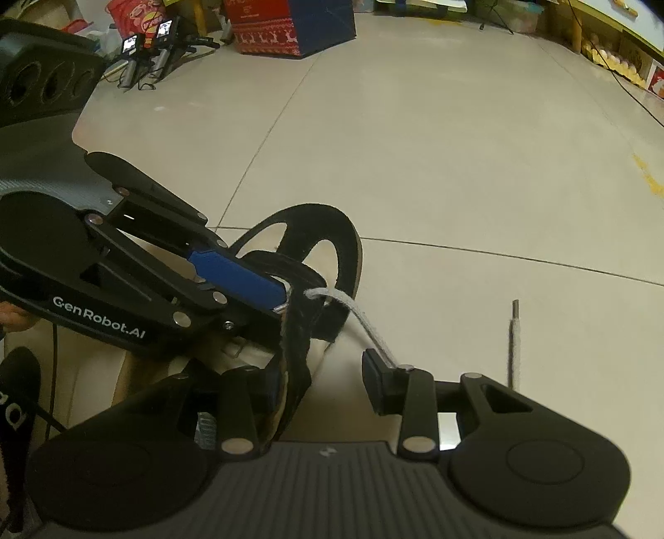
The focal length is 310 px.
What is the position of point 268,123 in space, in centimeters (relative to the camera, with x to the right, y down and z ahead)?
(-7.9, -21.5, 37.8)

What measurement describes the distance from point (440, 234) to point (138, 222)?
228mm

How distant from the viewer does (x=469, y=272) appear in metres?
0.23

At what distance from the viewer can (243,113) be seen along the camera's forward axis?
0.41 m

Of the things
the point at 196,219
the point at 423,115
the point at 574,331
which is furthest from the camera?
the point at 423,115

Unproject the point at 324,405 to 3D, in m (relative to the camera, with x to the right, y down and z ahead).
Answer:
(-0.002, 0.084, 0.198)

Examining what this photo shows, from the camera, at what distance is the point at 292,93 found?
0.42 meters

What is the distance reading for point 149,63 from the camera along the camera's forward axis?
65.2 cm

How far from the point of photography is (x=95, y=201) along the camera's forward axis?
0.340 ft

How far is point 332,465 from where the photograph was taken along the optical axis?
0.05 meters

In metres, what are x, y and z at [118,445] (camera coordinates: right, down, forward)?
(-0.043, 0.034, 0.046)

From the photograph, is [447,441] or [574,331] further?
[574,331]

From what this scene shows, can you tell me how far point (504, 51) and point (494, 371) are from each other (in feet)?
2.45

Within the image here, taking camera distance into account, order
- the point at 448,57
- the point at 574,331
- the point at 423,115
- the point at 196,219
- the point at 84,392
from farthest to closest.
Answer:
the point at 448,57
the point at 423,115
the point at 84,392
the point at 574,331
the point at 196,219

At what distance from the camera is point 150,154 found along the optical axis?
1.302 ft

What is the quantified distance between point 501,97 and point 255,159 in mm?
393

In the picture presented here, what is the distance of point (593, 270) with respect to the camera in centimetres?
21.6

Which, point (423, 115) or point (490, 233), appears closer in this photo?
point (490, 233)

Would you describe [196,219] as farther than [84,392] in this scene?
No

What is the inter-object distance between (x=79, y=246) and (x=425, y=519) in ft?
0.40

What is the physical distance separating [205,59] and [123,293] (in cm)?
84.2

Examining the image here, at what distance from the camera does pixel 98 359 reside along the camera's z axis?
0.23 meters

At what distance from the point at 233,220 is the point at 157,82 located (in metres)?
0.67
